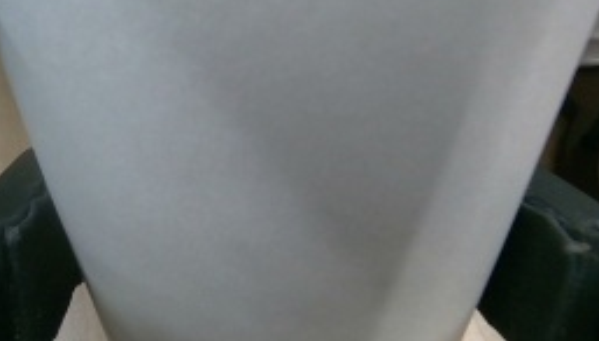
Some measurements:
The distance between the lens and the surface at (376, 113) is 4.6 cm.
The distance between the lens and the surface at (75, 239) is 6.5 cm.
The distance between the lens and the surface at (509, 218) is 6.9 cm.
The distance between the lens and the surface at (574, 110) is 20.9 cm.
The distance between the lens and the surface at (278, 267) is 5.7 cm.
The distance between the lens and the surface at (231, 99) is 4.4 cm.
